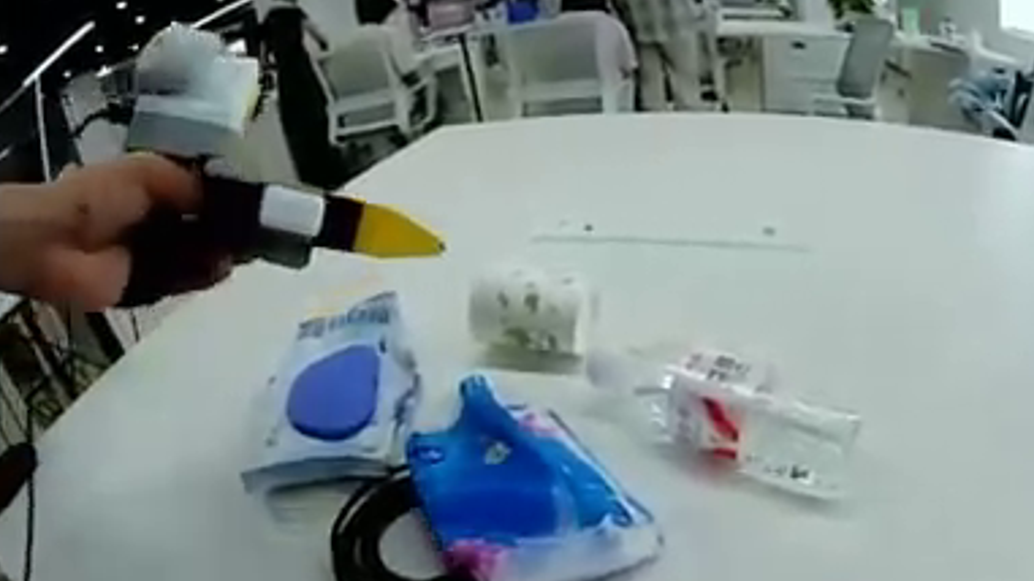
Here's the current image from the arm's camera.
Operator: Quick check: width of the small white roll at pixel (x=533, y=310)?
(A) 2.6 cm
(B) 5.7 cm
Robot: (B)
Operator: Along whichever side is longest, how long is the small white roll at pixel (x=533, y=310)?
(A) 6.1 cm
(B) 9.0 cm
Robot: (B)
Operator: how far between the small blue packet at pixel (x=335, y=411) and the small white roll at pixel (x=533, y=310)
(A) 15.9 cm
(B) 163.2 cm
(C) 34.5 cm
(D) 75.0 cm
Robot: (A)
